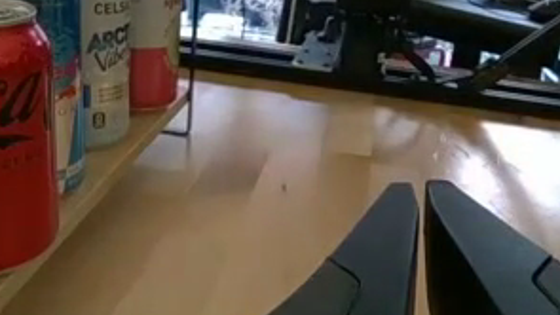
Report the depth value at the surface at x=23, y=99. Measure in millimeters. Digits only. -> 287
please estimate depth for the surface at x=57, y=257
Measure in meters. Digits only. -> 0.404
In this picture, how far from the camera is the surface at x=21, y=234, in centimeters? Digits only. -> 31.2
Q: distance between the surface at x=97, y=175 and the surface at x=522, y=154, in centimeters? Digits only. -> 41.9
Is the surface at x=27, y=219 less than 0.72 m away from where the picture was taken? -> Yes.
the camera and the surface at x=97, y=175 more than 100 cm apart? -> No.
